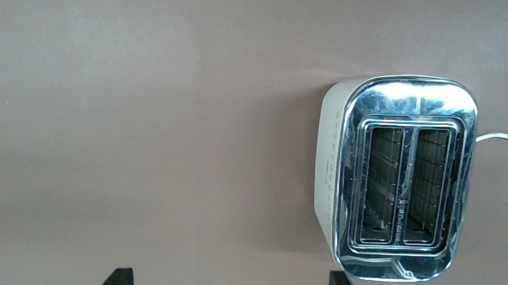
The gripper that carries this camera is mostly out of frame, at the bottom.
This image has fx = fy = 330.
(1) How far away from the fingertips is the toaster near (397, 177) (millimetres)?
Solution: 286 millimetres.
